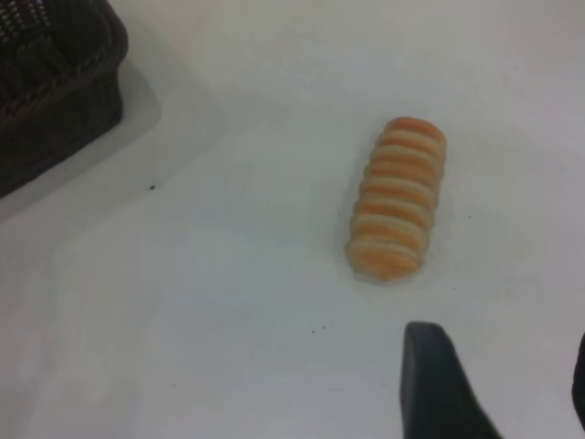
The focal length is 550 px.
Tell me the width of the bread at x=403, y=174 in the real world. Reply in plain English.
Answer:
2.4 inches
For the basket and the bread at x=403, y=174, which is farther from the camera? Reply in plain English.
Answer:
My answer is the basket.
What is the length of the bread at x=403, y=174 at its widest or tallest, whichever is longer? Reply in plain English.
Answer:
I'd guess 5.5 inches.
